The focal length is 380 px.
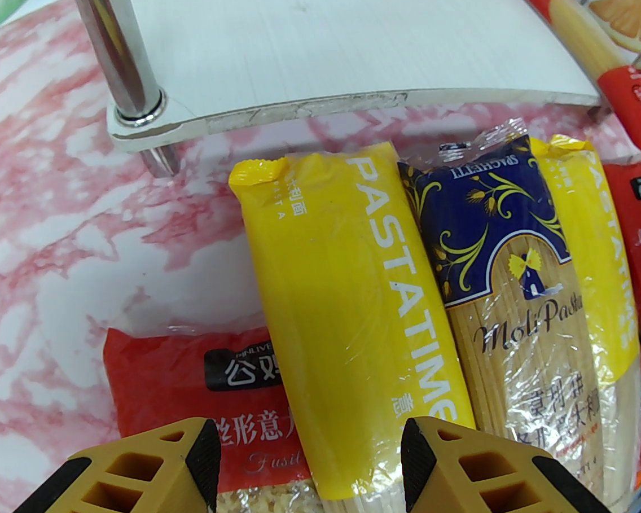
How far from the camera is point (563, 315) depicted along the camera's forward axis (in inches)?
5.88

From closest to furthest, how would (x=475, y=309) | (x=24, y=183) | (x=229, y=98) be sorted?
(x=475, y=309) → (x=229, y=98) → (x=24, y=183)

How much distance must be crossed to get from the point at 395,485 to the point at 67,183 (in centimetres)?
27.4

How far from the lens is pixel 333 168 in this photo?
0.546 feet

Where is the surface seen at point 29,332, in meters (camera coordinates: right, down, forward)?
(-0.190, 0.051, 0.188)

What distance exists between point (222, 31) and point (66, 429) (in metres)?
0.267

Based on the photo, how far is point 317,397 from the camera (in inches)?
5.65

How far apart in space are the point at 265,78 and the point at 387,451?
0.637 ft

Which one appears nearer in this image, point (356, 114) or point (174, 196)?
point (174, 196)

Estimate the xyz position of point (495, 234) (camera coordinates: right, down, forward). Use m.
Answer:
(0.078, -0.009, 0.157)

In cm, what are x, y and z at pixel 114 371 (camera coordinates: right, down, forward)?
(-10.3, 5.8, 16.4)

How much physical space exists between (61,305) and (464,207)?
0.779 feet

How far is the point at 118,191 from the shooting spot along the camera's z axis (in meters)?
0.227

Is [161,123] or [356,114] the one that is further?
[356,114]

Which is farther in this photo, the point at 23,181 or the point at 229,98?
the point at 23,181

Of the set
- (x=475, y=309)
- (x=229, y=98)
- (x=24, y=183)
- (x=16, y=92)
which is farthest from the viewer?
(x=16, y=92)

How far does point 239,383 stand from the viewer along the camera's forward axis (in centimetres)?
16.0

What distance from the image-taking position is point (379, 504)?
136 millimetres

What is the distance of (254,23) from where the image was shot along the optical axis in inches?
8.12

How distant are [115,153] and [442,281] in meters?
0.229

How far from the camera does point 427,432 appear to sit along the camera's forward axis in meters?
0.079

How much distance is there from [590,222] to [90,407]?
0.315m

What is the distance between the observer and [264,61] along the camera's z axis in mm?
196
